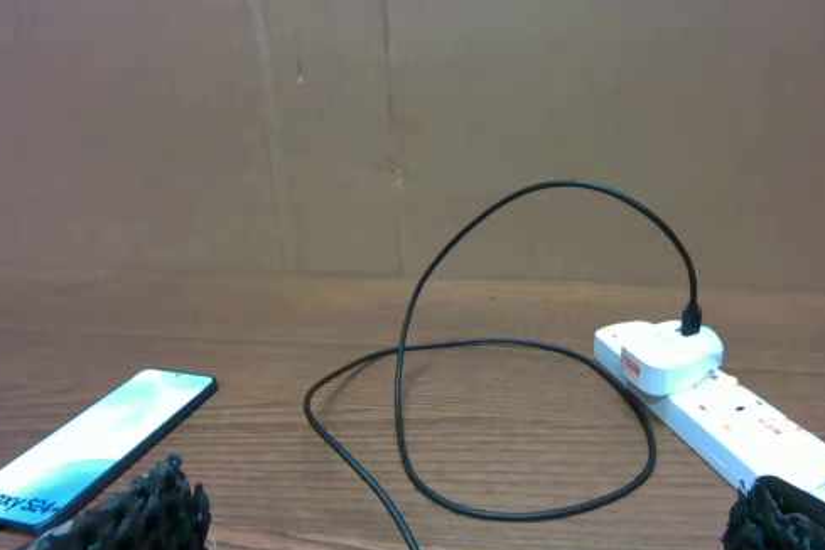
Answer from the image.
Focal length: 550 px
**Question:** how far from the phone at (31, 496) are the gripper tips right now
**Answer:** 37.7cm

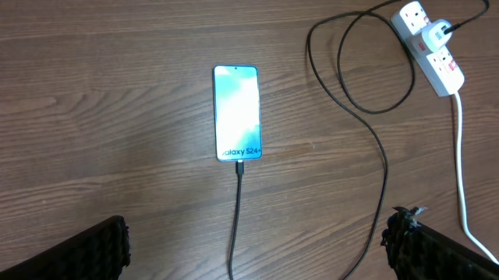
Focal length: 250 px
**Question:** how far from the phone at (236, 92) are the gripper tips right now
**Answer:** 34.6cm

